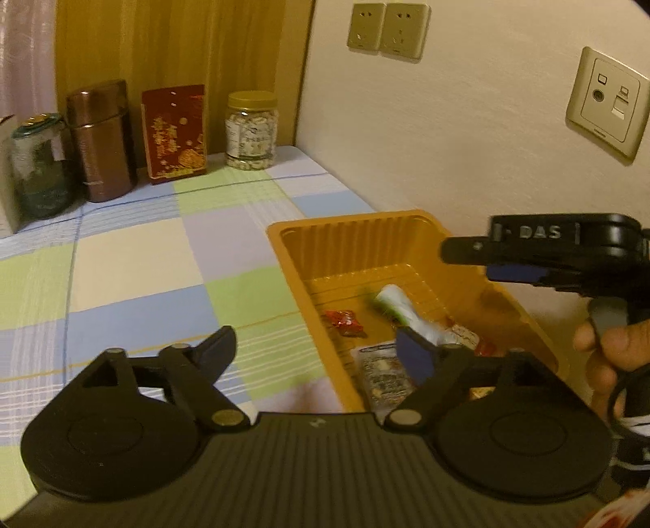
The range from the camera to point [179, 169] is 472 millimeters.
The range from the camera to the checked worktop at [142, 260] is 330 millimeters.
The range from the camera to the yellow-lidded jar at [252, 130] is 491 millimeters.
The range from the camera to the brown canister at [100, 140] is 360 millimeters.
The range from the camera to the red box at [175, 130] is 427 millimeters.
The range from the camera to the orange tray at [366, 244] is 348 millimeters.
